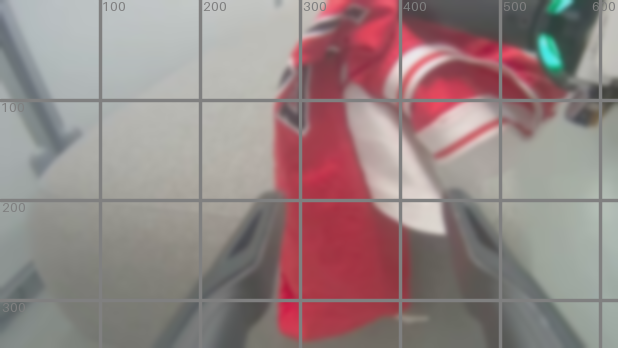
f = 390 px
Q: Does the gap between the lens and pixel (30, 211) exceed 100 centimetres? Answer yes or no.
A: no
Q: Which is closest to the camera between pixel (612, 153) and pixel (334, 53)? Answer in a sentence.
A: It's pixel (334, 53).
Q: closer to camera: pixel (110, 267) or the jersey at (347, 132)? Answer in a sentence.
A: Pretty sure it's the jersey at (347, 132).
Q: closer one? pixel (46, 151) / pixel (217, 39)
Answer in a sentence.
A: Pixel (46, 151) is closer.
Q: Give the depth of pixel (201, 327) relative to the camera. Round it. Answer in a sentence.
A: It's about 7 centimetres away.
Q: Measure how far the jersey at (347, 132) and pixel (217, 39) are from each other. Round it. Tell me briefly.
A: Around 114 centimetres, point to point.
